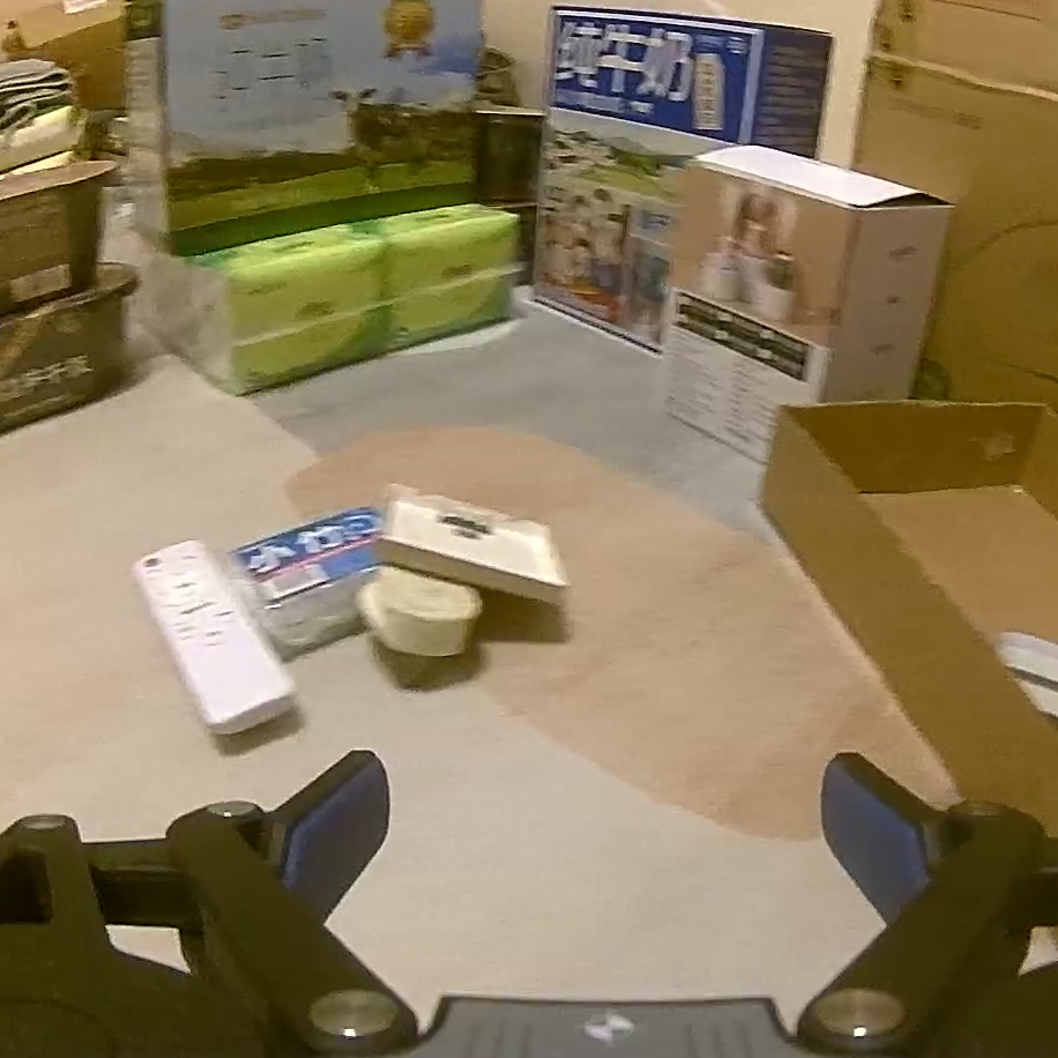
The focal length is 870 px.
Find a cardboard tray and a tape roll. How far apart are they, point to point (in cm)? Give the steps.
Cardboard tray: at (874, 564), depth ≈ 39.0 cm
Tape roll: at (421, 613), depth ≈ 34.5 cm
Gap across the image ≈ 20.1 cm
Depth gap = 39.0 − 34.5 = 4.5 cm
Distance = √(gap across the image² + depth gap²) = √(20.1² + 4.5²) = 20.6 cm
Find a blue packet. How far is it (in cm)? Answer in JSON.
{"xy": [305, 564], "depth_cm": 37.4}
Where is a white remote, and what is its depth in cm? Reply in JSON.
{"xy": [213, 636], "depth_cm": 34.8}
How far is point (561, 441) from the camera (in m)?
0.555
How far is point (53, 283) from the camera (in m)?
0.500
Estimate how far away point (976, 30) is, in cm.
45.7
